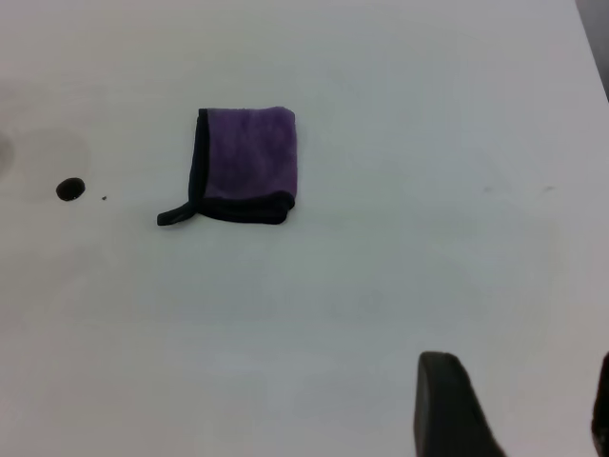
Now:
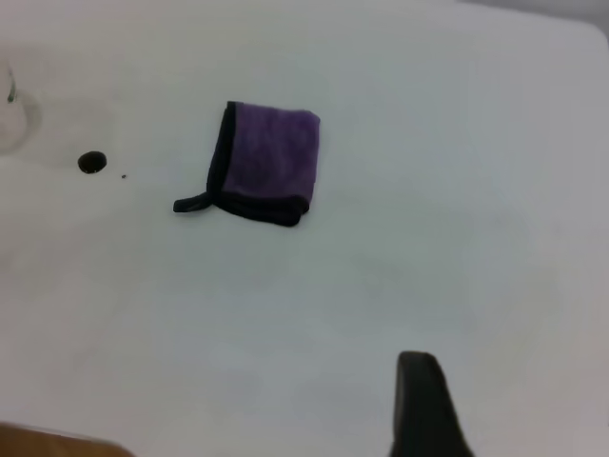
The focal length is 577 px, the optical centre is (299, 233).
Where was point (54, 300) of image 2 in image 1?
[46, 331]
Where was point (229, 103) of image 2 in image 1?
[201, 110]
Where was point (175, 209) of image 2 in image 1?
[159, 223]
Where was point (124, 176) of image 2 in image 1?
[104, 198]
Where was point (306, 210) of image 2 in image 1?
[293, 206]
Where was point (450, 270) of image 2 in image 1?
[447, 245]
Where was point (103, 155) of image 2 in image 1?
[80, 181]
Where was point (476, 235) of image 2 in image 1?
[468, 207]
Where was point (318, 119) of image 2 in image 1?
[292, 114]
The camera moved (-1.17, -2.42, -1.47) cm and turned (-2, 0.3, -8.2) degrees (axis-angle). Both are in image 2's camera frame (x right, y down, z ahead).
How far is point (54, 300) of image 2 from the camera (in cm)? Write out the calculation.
Match in image 1: (46, 331)
Lens distortion: small
Without the rotation = (46, 331) rotated by (2, -0.3, 8.2) degrees = (34, 274)
Parallax in y = 274 - 300 = -26 px
Pixels from centre = 274 - 233 = 41 px
Depth = (focal length * move down - pixels from centre * move ahead) / parallax = (577 * (-2.42) - 41 * (-1.47)) / (-26) = (-1396.34 - (-60.27)) / (-26) = -1336.07 / (-26) = 51.4 cm
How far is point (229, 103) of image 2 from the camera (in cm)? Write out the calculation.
Match in image 1: (201, 110)
Lens distortion: small
Without the rotation = (201, 110) rotated by (2, -0.3, 8.2) degrees = (217, 76)
Parallax in y = 76 - 103 = -27 px
Pixels from centre = 76 - 233 = -157 px
Depth = (focal length * move down - pixels from centre * move ahead) / parallax = (577 * (-2.42) - (-157) * (-1.47)) / (-27) = (-1396.34 - 230.79) / (-27) = -1627.13 / (-27) = 60.3 cm
